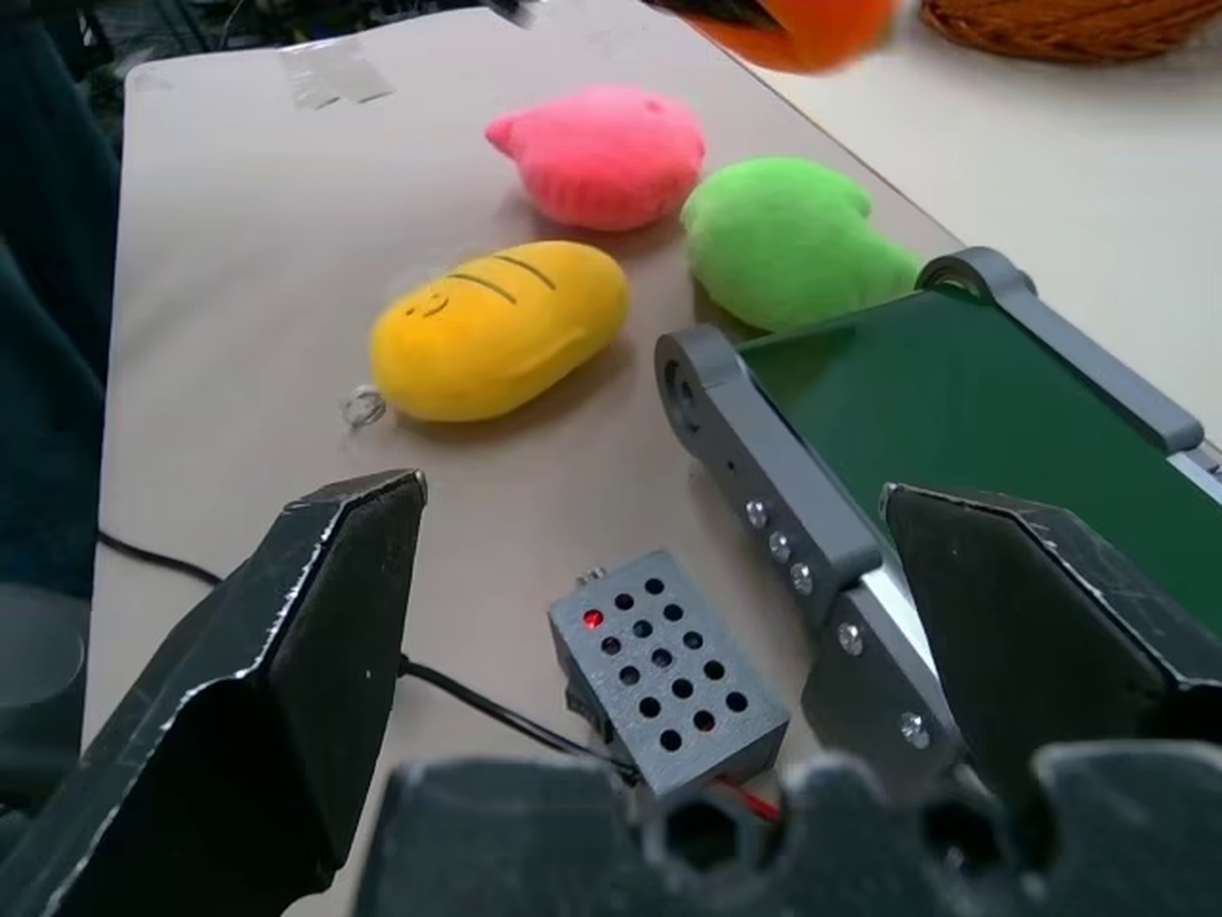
Can the hand, opened 0.098 m, get around the yellow plush? (Y/N)
Y
Could you tell me the width of the small perforated grey plastic box?
around 0.043 m
Estimate the distance between the camera and the small perforated grey plastic box.
around 0.196 m
What size is the yellow plush along its longest edge?
around 0.105 m
